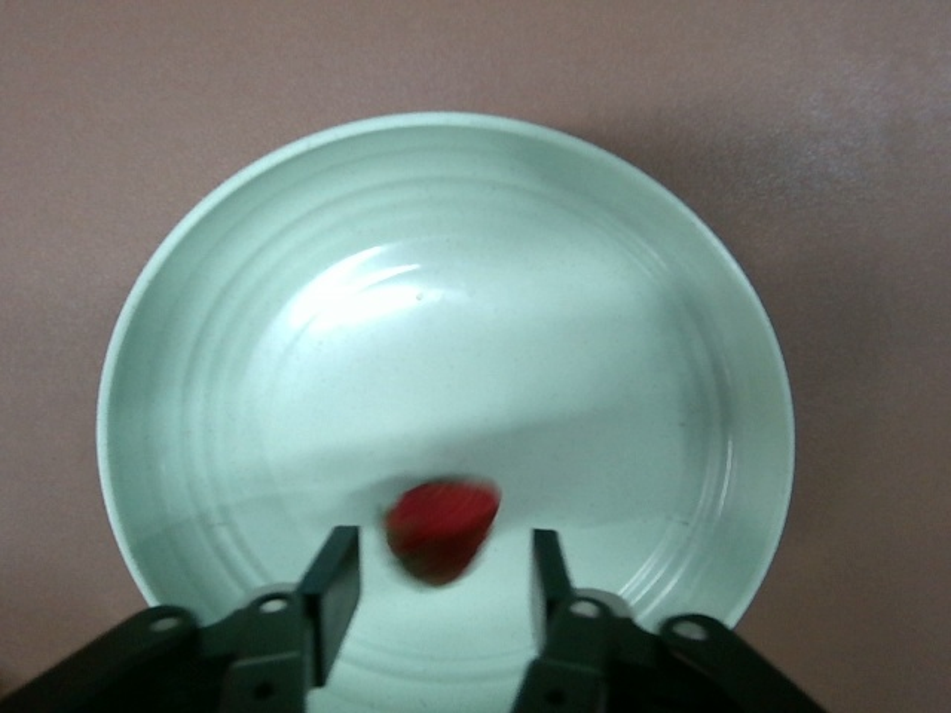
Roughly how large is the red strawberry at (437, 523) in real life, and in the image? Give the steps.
Actual size ≈ 3.3 cm
Edge pixels: (411, 576), (459, 480)
Size in the image = √((459 − 411)² + (576 − 480)²) = 107 px
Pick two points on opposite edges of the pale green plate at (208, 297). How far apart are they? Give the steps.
Actual size ≈ 19.3 cm
Edge pixels: (97, 412), (792, 412)
Size in the image = 792 − 97 = 695 px
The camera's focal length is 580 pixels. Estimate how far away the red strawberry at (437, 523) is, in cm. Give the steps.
Depth = focal length × actual size / size in the image = 580 × 3.3 / 107 = 17.9 cm
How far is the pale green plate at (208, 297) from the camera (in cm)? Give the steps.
Depth = focal length × actual size / size in the image = 580 × 19.3 / 695 = 16.1 cm
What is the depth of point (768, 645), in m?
0.207
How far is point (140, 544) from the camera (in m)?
0.171
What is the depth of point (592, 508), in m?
0.187
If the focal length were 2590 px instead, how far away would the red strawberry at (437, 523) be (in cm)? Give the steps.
Depth = focal length × actual size / size in the image = 2590 × 3.3 / 107 = 79.9 cm
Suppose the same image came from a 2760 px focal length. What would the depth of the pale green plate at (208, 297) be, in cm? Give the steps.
Depth = focal length × actual size / size in the image = 2760 × 19.3 / 695 = 76.6 cm
